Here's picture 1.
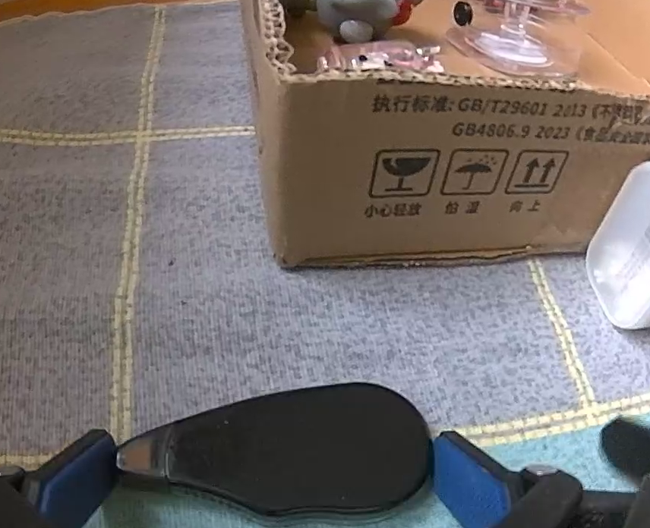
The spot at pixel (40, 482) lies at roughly 0.099 meters from the camera.
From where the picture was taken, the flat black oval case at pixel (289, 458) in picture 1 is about 0.141 meters away.
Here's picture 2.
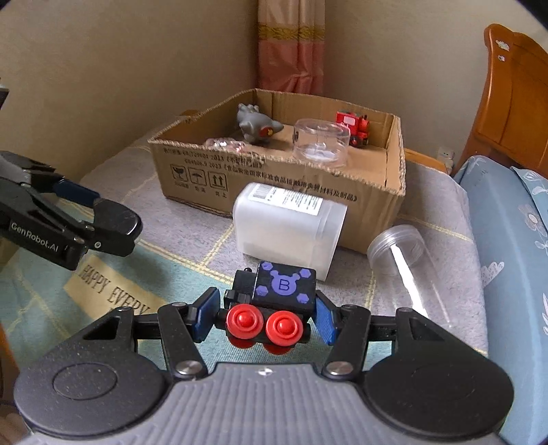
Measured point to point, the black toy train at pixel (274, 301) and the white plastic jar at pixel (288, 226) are 0.075 meters apart.
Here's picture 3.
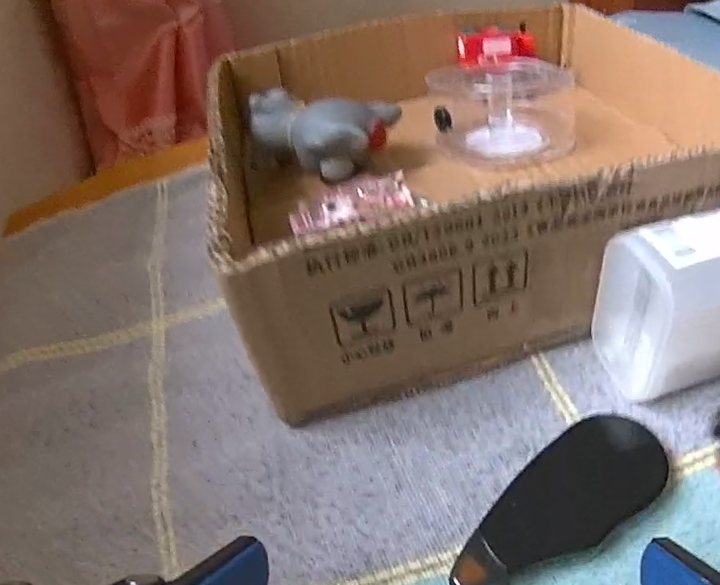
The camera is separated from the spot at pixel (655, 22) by 0.941 meters.
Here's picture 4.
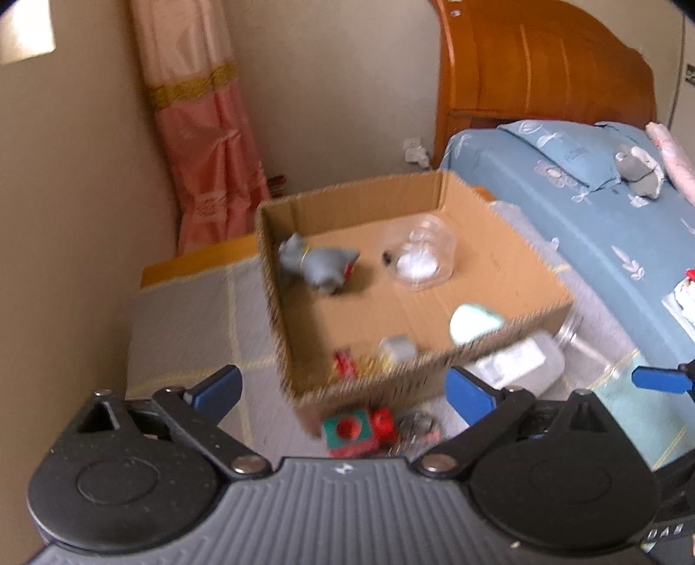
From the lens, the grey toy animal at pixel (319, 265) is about 0.302 meters away.
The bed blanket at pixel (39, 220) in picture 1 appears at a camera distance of 0.199 meters.
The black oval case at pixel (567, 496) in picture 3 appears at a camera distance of 0.170 meters.
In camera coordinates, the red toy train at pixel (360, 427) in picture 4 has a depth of 0.207 meters.
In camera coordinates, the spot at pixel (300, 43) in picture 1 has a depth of 0.275 meters.
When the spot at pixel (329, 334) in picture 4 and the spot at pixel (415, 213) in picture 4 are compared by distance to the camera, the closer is the spot at pixel (329, 334) in picture 4.
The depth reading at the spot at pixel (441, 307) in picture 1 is 0.196 meters.
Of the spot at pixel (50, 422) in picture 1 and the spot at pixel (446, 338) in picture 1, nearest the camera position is the spot at pixel (50, 422) in picture 1.
